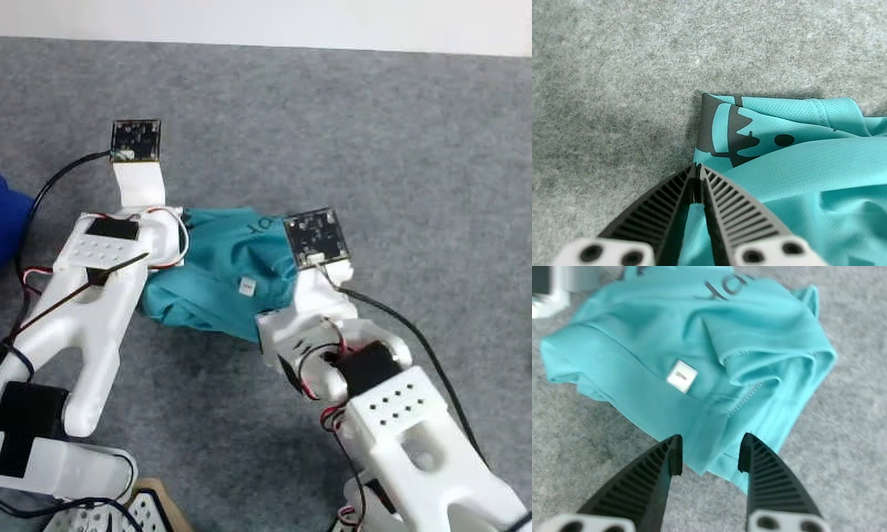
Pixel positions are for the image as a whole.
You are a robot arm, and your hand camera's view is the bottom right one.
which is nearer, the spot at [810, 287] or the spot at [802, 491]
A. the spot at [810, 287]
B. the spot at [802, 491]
B.
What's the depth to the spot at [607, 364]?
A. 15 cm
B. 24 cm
A.
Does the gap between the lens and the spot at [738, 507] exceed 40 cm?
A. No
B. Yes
A.
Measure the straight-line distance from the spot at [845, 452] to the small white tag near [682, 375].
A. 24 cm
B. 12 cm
B.
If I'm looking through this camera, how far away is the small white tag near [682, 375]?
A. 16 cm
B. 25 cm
A.
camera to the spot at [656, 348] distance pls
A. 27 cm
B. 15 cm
B.
